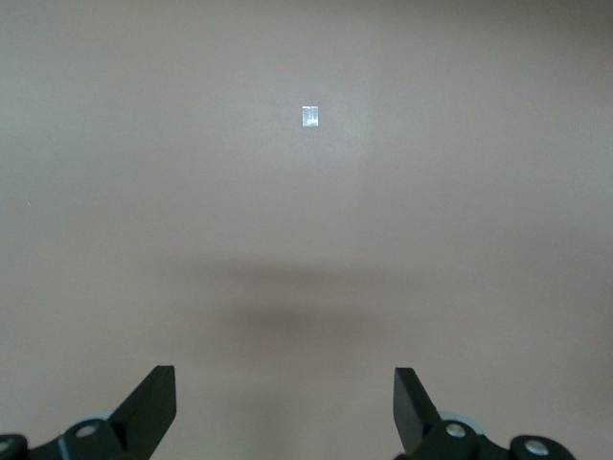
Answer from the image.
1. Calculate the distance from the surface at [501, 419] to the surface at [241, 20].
~78.1 centimeters
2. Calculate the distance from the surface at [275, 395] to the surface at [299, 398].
~4.2 centimeters
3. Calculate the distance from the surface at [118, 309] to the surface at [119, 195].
~19.1 centimeters
